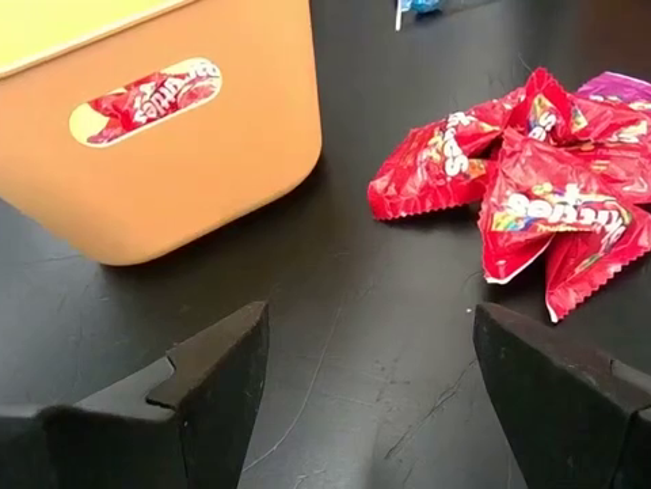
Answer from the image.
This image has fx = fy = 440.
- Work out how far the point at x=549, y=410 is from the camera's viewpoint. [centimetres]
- approximately 7.4 cm
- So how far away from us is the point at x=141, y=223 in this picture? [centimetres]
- approximately 21.6 cm
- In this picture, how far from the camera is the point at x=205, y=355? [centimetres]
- approximately 7.5 cm
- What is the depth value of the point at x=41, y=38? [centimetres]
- approximately 35.0 cm
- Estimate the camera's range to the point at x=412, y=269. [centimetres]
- approximately 20.7 cm
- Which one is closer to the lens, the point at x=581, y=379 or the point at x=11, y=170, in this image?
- the point at x=581, y=379
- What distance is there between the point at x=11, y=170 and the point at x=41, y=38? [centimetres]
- approximately 24.7 cm
